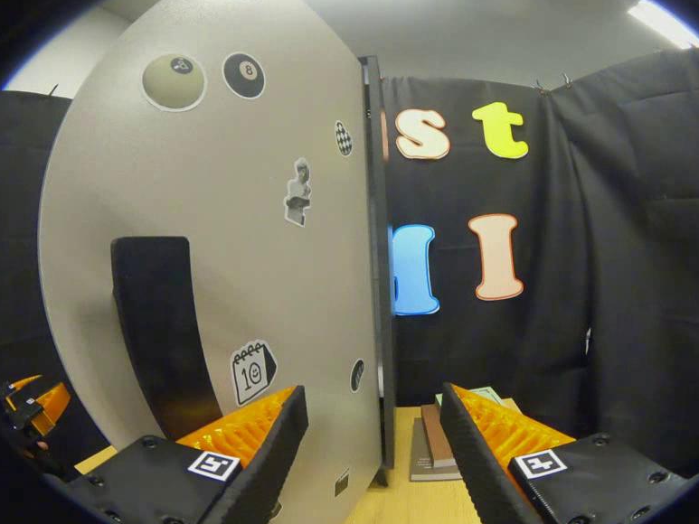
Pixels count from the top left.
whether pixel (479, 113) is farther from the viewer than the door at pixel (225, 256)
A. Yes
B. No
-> A
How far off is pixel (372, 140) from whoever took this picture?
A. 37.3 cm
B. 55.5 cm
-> A
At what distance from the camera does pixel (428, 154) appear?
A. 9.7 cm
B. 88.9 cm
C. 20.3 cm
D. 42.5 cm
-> B
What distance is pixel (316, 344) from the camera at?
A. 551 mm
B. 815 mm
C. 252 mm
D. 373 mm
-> C
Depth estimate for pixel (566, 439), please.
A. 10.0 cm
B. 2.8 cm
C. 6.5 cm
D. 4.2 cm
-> C
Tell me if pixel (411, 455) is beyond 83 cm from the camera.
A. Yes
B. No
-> B
